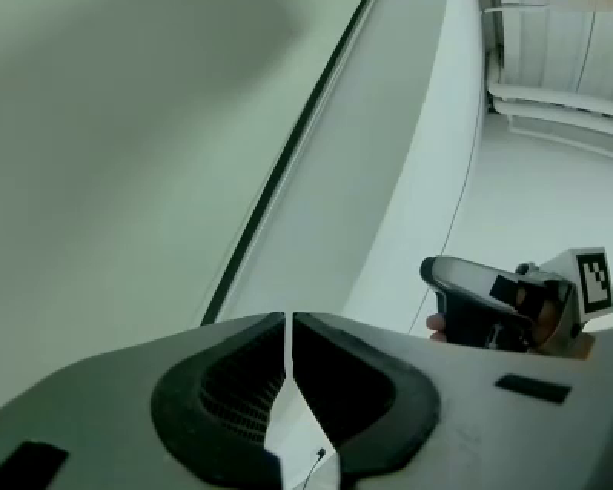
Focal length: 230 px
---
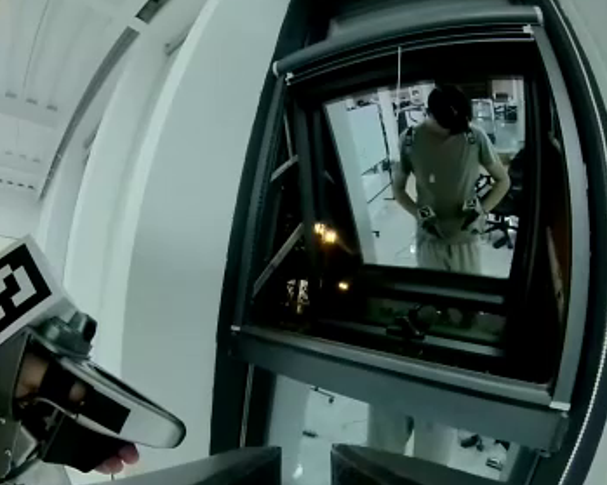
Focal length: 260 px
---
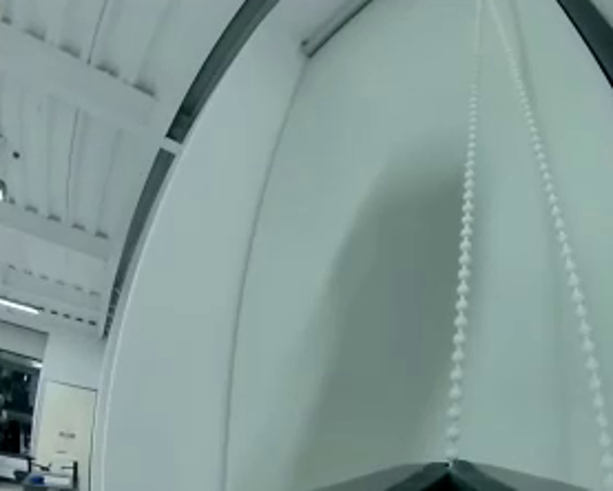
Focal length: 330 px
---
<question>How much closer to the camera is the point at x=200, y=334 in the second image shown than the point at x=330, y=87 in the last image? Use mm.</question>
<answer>301 mm</answer>
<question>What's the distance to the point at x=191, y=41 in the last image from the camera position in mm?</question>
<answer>approx. 1563 mm</answer>
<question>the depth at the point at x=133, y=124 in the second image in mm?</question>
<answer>approx. 1294 mm</answer>
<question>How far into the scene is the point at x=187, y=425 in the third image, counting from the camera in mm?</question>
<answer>approx. 597 mm</answer>
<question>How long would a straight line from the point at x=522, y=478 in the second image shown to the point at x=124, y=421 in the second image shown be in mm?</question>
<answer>approx. 685 mm</answer>
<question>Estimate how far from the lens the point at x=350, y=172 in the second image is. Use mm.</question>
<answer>approx. 1151 mm</answer>
